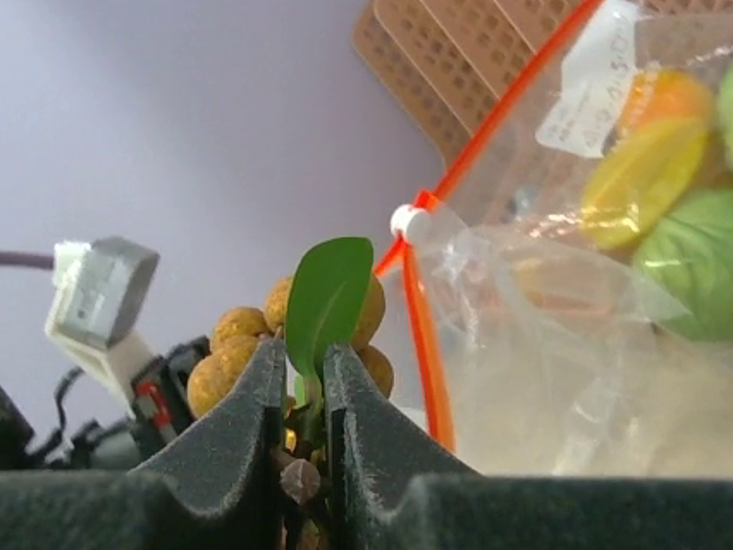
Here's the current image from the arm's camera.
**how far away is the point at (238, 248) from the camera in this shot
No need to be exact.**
0.75m.

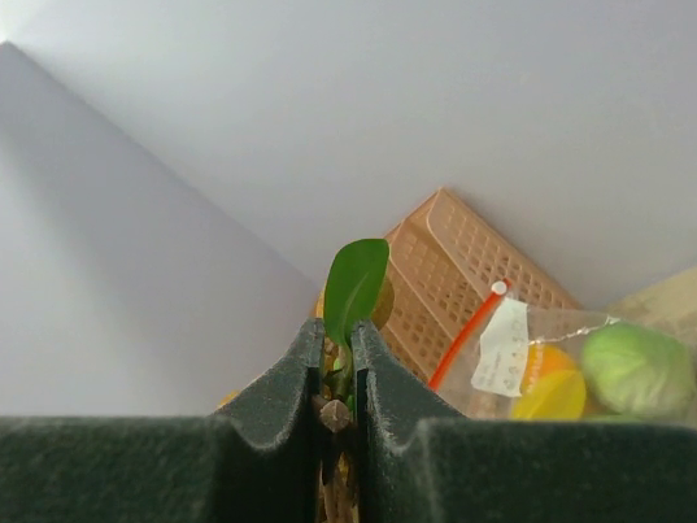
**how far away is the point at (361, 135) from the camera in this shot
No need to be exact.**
0.68m.

